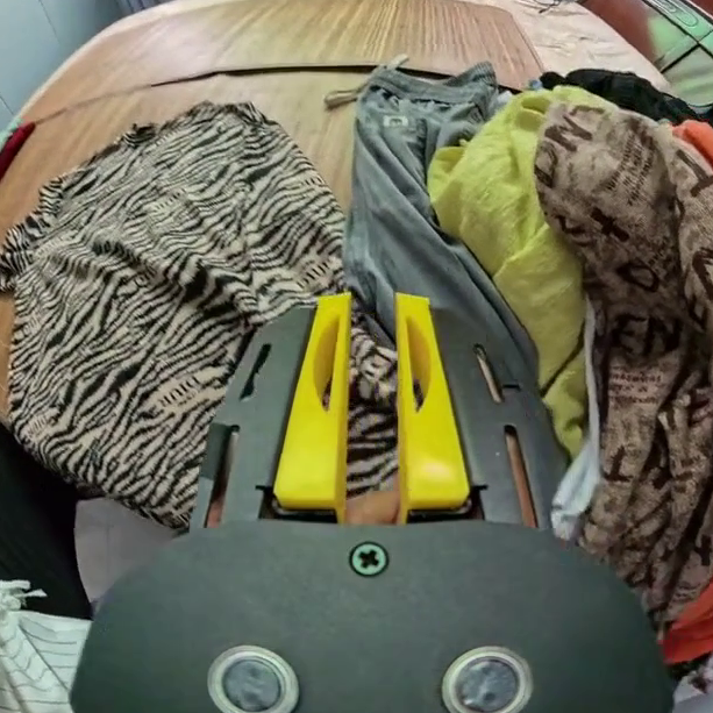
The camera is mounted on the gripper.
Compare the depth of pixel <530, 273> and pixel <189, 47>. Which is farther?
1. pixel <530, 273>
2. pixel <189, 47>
2. pixel <189, 47>
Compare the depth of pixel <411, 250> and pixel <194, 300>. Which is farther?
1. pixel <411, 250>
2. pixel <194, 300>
2. pixel <194, 300>
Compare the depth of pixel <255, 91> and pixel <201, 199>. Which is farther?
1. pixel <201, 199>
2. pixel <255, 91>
2. pixel <255, 91>
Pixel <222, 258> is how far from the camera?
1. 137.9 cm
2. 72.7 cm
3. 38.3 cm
3. 38.3 cm
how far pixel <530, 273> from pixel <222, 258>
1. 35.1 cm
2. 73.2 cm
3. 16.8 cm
1. 35.1 cm
